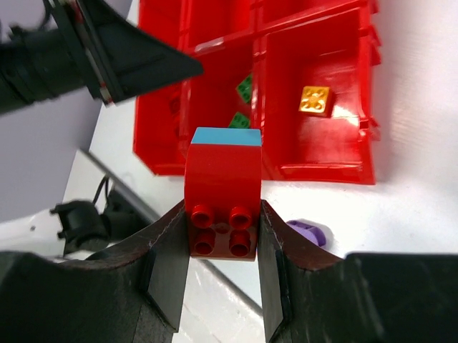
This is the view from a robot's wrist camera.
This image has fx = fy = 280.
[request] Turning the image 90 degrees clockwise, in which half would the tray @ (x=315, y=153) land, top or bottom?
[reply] bottom
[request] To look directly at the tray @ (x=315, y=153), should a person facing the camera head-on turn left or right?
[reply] left
